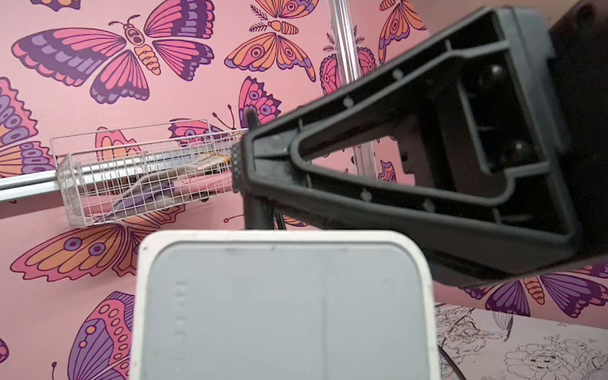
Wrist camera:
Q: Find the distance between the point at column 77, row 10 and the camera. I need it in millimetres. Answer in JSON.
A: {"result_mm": 645}
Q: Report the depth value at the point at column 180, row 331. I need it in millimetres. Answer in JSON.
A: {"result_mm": 87}
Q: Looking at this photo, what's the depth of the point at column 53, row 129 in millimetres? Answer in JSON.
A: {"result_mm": 602}
